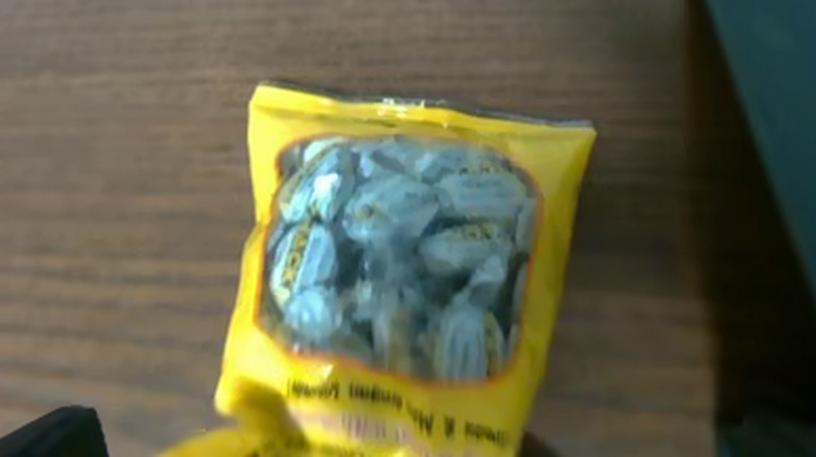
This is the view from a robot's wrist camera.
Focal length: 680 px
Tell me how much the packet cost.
I can't tell the packet's price from this photo.
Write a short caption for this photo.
A yellow packet of wrapped candies with a clear window lies on a brown wood-grain surface.
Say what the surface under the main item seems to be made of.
It seems to be wood, or something with a wood-grain finish.
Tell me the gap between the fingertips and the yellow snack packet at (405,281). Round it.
9 cm.
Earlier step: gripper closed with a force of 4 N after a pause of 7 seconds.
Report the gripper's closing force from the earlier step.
4 N
